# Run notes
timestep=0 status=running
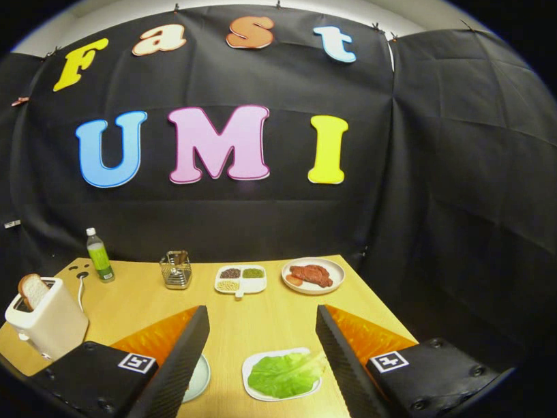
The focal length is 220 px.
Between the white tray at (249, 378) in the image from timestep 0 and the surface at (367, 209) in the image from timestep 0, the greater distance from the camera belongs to the surface at (367, 209) in the image from timestep 0.
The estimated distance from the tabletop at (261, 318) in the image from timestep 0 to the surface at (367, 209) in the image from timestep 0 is 716mm.
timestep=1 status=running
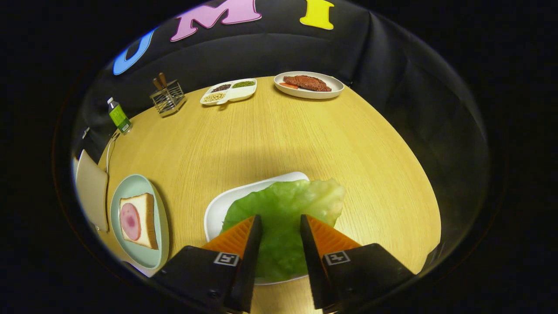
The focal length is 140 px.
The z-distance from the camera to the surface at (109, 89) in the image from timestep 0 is 572mm.
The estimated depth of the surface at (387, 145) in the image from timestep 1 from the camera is 218mm.
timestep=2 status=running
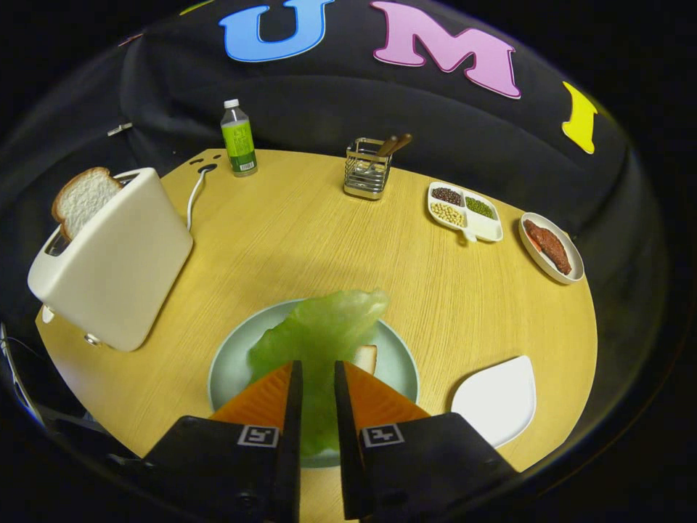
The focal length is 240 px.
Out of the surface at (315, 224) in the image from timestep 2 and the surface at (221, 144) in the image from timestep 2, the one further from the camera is the surface at (221, 144) in the image from timestep 2.
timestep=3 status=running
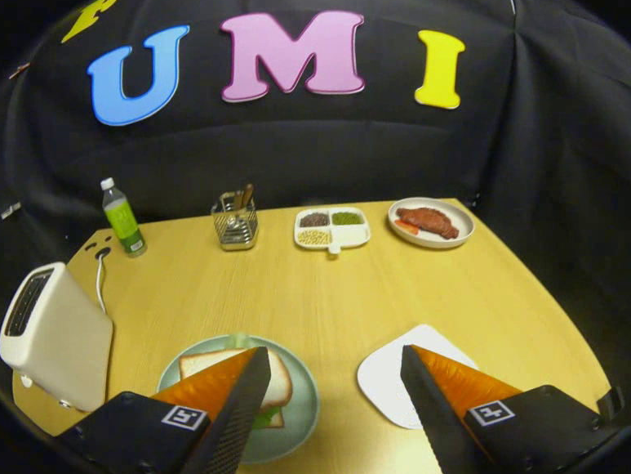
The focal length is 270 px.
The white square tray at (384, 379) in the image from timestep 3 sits 274mm from the camera.
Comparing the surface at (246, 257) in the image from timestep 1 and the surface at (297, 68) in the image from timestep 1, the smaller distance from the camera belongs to the surface at (246, 257) in the image from timestep 1.
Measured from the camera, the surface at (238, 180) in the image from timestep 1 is 192mm away.
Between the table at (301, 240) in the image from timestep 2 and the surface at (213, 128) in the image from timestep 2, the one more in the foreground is the table at (301, 240) in the image from timestep 2.
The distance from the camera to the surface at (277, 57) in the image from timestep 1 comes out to 428mm.
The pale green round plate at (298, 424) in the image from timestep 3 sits 222mm from the camera.
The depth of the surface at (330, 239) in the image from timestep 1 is 93mm.
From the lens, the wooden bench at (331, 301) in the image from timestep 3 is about 409mm away.
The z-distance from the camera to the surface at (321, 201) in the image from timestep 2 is 440mm.
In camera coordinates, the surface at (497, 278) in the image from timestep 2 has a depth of 329mm.
